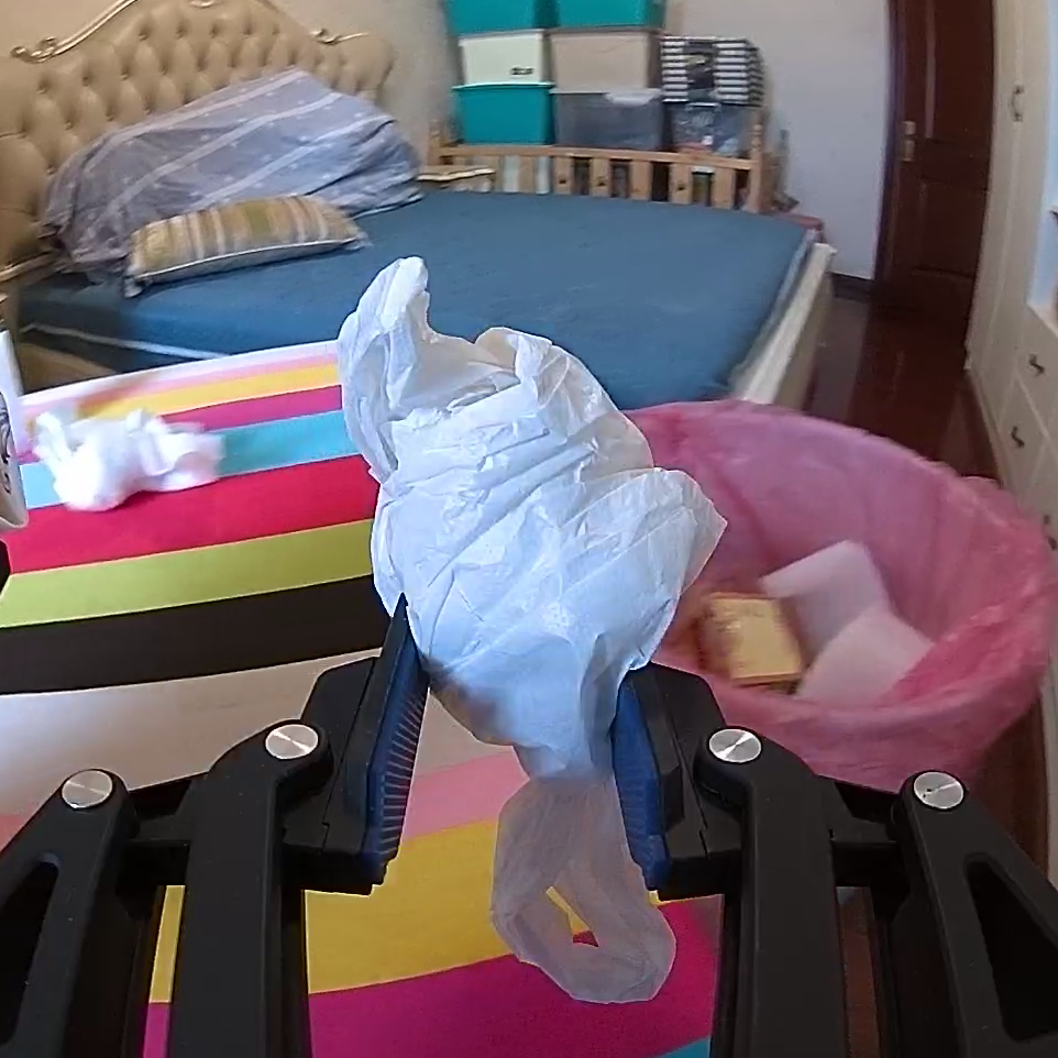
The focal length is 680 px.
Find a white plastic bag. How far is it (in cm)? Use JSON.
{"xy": [542, 555], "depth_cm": 9.6}
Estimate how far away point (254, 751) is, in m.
0.07
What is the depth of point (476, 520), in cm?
9.9
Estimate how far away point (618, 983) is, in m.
0.10
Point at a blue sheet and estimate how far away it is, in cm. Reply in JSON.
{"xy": [652, 291], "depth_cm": 115.5}
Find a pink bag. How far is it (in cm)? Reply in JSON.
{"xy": [970, 570], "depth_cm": 27.2}
